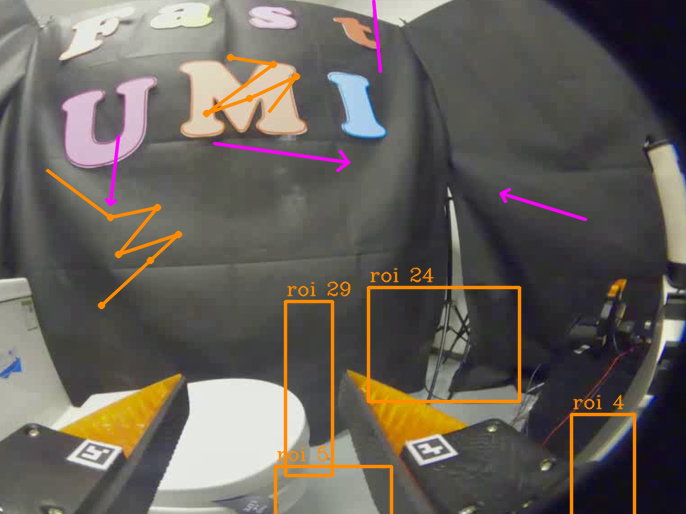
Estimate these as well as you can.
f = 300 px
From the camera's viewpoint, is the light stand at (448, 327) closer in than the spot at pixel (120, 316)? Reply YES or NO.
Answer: NO
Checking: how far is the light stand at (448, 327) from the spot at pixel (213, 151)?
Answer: ~39.2 in
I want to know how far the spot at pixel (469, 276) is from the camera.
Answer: ~39.9 in
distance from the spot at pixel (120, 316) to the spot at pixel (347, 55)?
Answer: ~47.8 in
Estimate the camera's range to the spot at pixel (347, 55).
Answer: ~33.4 in
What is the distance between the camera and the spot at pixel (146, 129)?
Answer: ~23.6 in
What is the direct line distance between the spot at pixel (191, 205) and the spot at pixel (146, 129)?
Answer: ~11.6 in
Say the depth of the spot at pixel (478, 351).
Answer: ~39.5 in
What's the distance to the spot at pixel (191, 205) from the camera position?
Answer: ~25.6 in
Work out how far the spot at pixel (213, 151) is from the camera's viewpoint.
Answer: ~26.4 in
